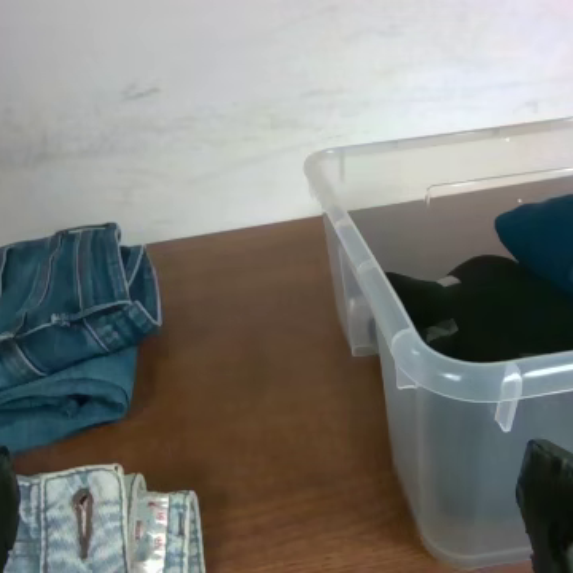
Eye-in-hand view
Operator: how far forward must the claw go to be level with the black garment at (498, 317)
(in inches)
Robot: 7.9in.
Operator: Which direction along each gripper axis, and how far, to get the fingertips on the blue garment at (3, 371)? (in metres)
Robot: Left: 0.178m, down: 0.128m, forward: 0.211m.
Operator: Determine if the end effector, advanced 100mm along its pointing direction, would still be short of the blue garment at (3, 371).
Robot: Yes.
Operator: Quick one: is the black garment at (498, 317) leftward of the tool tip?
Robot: No.
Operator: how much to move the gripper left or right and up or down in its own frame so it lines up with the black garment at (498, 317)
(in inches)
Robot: Right: 5.4in, down: 3.2in.
